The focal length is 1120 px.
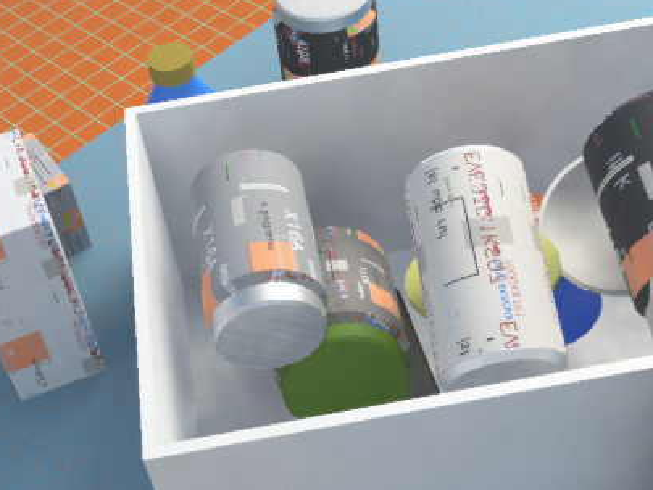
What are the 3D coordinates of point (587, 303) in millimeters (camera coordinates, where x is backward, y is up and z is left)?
(-679, -35, -157)

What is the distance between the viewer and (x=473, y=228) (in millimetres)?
572

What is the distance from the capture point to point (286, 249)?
2.017 ft

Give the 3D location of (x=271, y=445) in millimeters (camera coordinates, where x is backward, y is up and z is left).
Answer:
(-528, -94, 26)

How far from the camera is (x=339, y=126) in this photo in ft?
2.390

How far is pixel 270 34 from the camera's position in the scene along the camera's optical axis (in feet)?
3.360

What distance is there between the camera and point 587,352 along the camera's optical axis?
0.746 metres

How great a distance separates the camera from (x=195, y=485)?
54.3 centimetres

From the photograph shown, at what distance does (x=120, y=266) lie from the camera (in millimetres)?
841

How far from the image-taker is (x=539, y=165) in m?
0.783

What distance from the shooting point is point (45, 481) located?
0.718 m
